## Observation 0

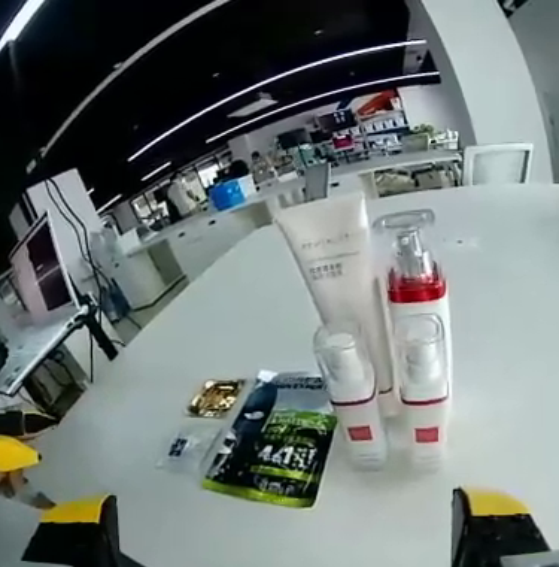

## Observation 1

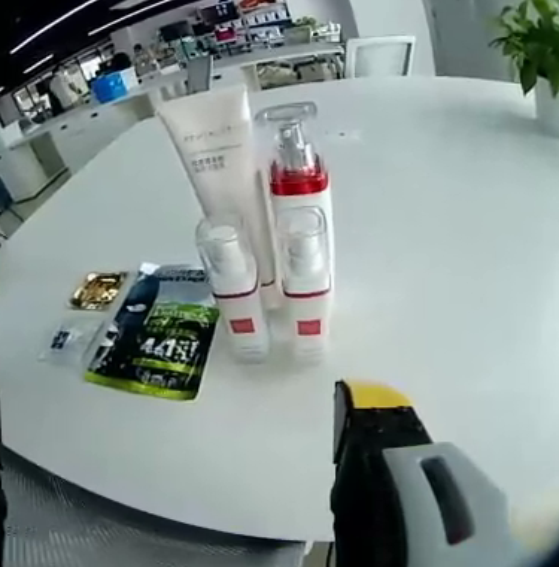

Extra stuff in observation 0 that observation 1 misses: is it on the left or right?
left
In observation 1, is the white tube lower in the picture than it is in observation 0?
no
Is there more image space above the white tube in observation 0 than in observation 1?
yes
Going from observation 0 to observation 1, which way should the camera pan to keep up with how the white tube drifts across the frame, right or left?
left
